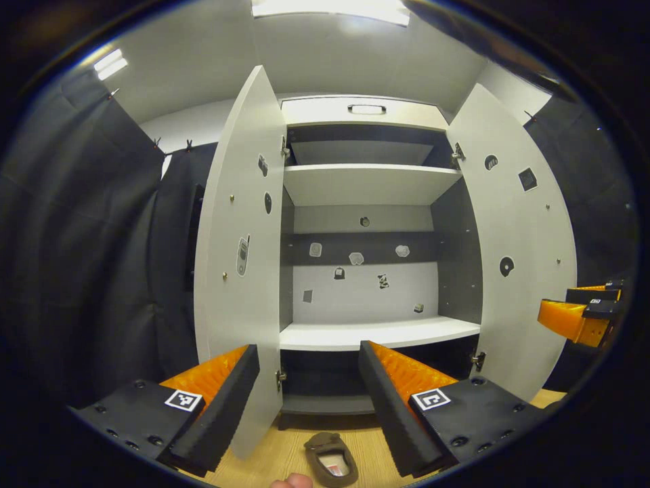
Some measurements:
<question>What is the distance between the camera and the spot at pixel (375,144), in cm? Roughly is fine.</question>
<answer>69 cm.</answer>
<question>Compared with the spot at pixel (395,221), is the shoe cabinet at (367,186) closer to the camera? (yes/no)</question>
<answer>Yes.</answer>
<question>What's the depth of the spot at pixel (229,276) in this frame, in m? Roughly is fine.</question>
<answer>0.24 m.</answer>
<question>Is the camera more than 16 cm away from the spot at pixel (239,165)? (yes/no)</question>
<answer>Yes.</answer>
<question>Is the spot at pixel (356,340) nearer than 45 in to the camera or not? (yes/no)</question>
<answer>Yes.</answer>
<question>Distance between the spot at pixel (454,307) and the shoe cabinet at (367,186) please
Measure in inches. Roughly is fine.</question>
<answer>22 in.</answer>
